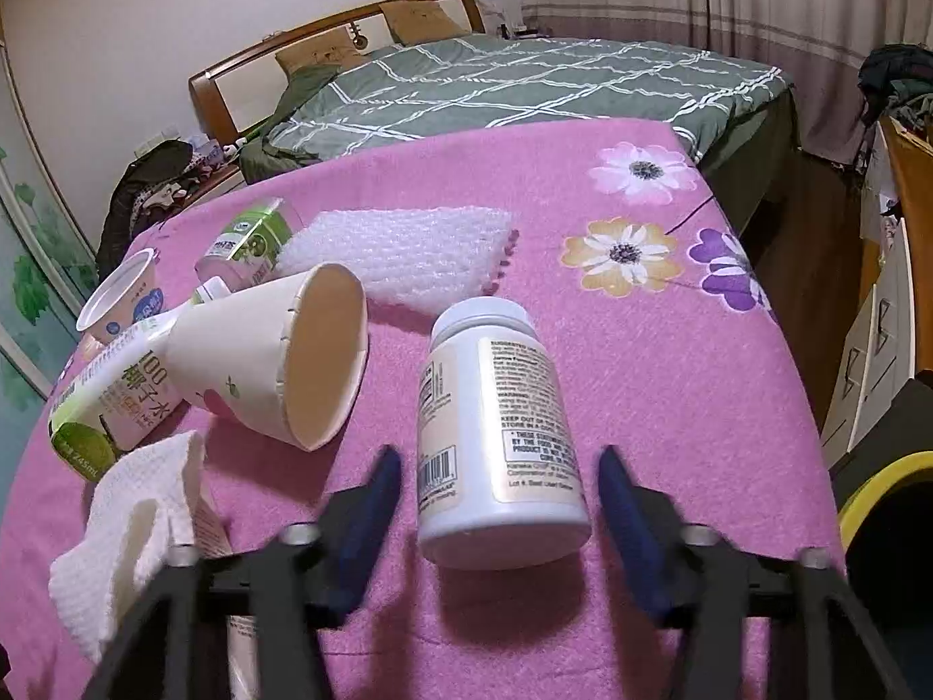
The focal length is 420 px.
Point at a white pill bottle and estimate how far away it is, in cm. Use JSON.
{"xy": [499, 490], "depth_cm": 9.2}
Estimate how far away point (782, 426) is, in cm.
13.2
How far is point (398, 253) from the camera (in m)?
0.217
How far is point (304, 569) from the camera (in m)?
0.065
